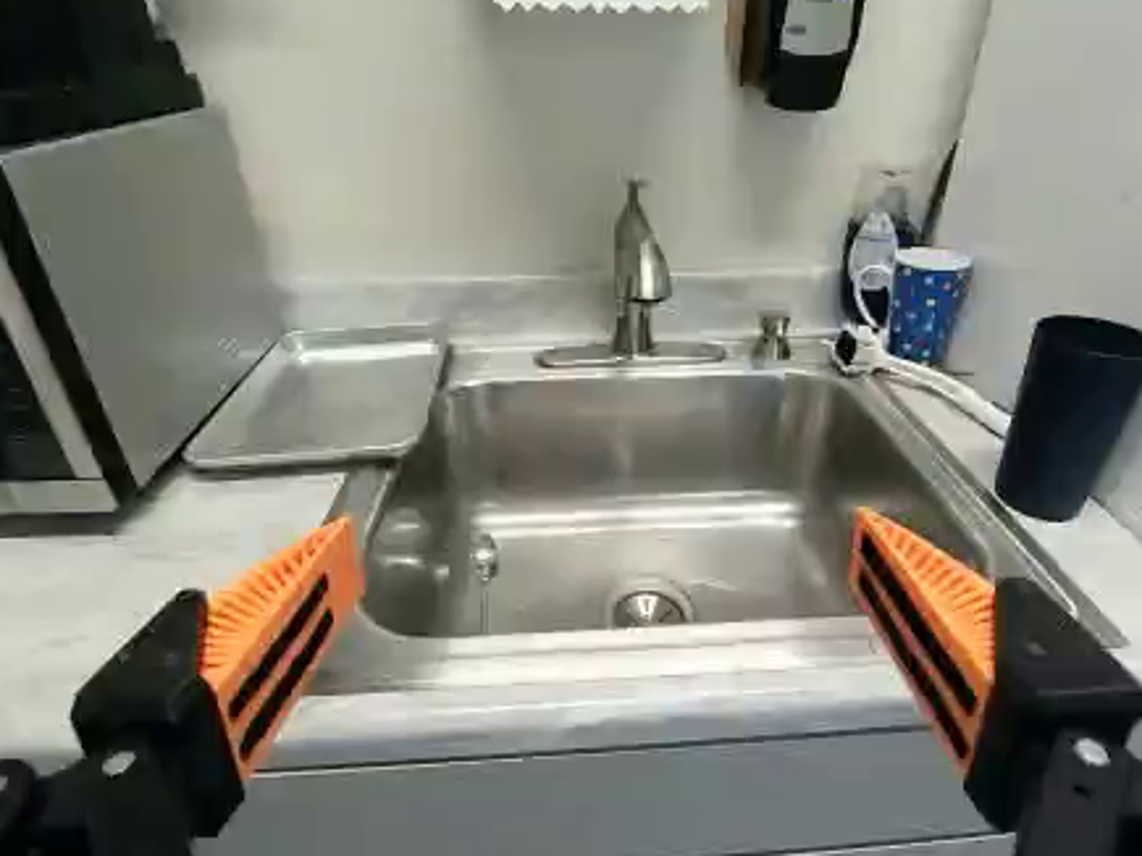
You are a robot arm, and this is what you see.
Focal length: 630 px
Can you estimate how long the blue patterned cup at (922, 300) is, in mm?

144 millimeters

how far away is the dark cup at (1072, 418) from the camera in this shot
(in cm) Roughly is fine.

52 centimeters

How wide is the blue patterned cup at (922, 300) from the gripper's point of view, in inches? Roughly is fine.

3 inches

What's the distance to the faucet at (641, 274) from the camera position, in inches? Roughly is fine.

24 inches

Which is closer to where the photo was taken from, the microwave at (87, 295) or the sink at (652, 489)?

The microwave

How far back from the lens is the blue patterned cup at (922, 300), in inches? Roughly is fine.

30 inches

